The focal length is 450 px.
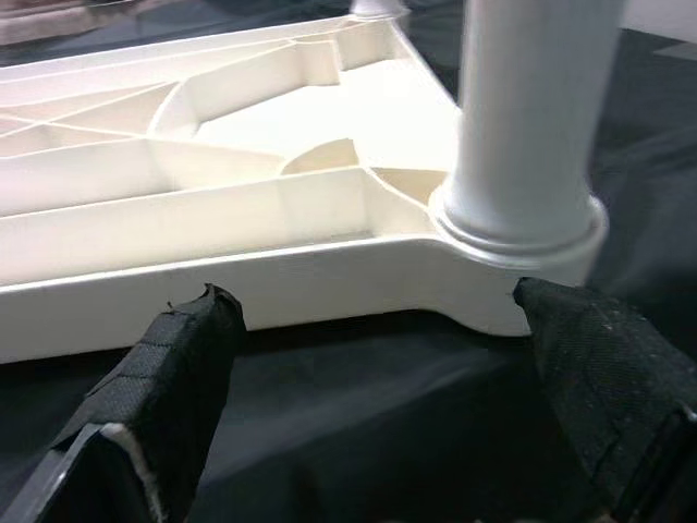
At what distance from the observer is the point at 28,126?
0.792 ft

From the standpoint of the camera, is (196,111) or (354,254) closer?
(354,254)

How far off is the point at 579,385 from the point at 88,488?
78mm

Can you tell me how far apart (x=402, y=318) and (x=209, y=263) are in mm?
74

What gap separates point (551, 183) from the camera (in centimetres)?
12.6

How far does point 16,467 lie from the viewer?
0.140 m

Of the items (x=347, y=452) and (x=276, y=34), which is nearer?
(x=347, y=452)

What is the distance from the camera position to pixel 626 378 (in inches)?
2.65

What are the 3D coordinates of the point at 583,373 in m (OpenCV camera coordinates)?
(0.041, 0.020, 0.077)

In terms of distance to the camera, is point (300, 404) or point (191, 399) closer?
point (191, 399)

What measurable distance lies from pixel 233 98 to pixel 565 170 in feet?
0.814

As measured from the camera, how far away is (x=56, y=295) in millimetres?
141

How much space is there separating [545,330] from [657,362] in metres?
0.026

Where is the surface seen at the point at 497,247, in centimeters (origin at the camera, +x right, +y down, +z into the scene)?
(4.5, -0.4, 13.5)

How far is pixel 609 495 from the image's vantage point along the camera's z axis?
0.217 feet

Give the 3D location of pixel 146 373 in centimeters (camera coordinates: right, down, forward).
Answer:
(-3.1, 1.6, 6.5)

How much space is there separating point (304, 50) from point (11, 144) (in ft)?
0.645

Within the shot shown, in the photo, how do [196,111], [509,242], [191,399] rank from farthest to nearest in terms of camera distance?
[196,111], [509,242], [191,399]

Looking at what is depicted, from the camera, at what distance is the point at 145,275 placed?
0.425 ft

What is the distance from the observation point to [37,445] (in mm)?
146

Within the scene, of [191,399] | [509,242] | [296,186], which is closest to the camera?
[191,399]

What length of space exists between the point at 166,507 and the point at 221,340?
30 mm

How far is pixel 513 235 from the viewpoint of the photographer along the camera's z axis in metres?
0.134
